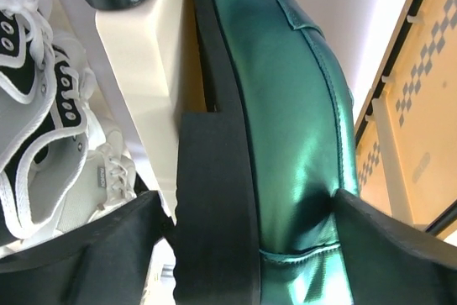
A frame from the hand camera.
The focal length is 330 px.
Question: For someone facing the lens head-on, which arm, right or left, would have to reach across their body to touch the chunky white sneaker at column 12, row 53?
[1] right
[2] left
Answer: [2] left

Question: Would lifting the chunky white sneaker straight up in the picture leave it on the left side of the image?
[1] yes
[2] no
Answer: [1] yes

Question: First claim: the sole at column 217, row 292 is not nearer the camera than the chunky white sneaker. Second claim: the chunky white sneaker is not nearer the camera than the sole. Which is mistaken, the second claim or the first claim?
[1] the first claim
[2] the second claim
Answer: [1] the first claim

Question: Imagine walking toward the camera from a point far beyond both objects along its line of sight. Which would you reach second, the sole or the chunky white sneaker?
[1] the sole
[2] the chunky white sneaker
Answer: [1] the sole

